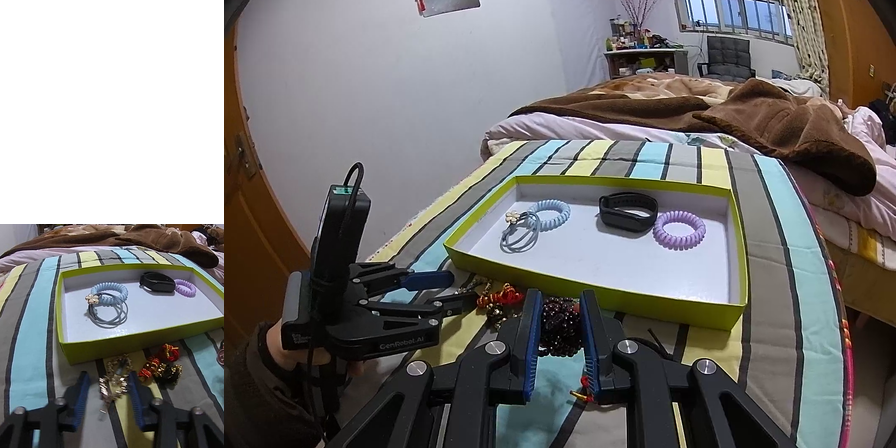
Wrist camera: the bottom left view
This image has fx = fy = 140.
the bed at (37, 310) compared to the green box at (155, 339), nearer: the green box
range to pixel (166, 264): 24 cm
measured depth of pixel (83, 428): 9 cm
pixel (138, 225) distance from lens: 62 cm
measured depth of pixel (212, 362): 14 cm
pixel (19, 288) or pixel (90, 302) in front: pixel (90, 302)
